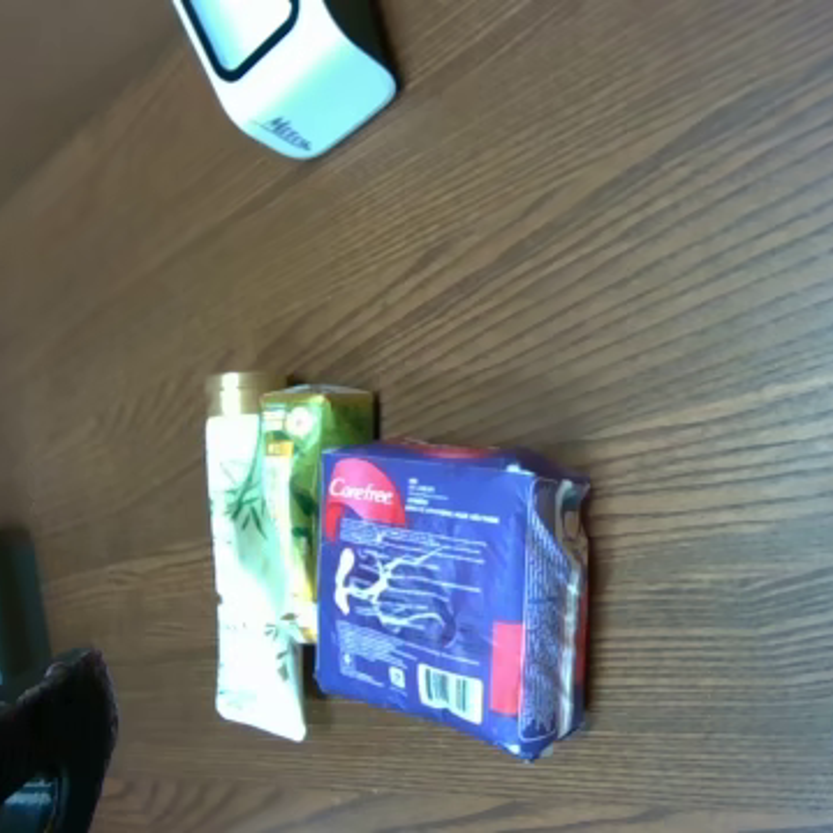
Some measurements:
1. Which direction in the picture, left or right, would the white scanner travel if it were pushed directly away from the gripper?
Left.
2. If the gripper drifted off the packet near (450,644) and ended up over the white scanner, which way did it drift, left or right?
Left.
